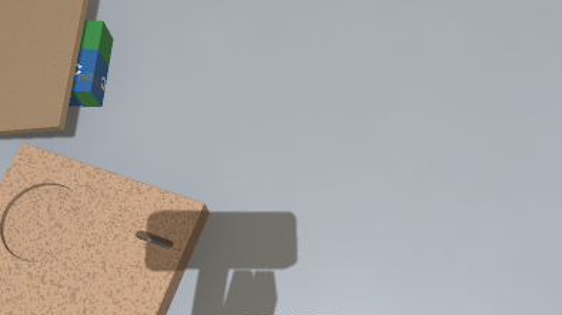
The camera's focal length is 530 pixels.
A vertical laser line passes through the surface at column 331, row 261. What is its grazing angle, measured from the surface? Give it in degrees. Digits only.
90
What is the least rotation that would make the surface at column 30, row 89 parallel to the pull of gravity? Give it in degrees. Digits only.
77
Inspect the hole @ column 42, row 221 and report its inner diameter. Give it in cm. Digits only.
5
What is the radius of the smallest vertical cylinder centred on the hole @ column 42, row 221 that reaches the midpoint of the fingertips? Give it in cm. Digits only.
16
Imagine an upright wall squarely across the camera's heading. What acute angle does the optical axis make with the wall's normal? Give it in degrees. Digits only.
66
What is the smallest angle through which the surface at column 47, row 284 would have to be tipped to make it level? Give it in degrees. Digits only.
0
